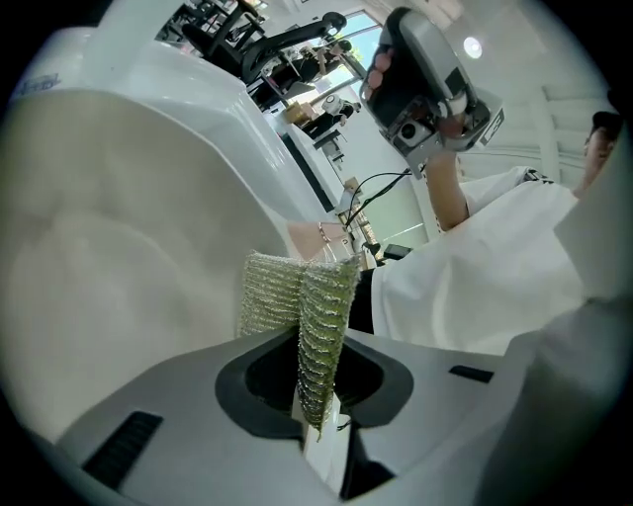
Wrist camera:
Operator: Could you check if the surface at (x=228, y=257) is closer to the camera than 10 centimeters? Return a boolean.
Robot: false
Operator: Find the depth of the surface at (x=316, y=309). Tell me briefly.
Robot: Roughly 8.4 centimeters.
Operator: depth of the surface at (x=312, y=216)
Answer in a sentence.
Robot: It's roughly 26.6 centimeters from the lens.
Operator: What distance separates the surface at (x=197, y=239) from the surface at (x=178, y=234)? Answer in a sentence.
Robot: My estimate is 2.0 centimeters.
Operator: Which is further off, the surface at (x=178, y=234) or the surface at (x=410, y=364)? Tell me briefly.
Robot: The surface at (x=178, y=234), by depth.
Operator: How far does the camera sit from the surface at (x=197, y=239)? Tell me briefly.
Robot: Close to 12.4 centimeters.
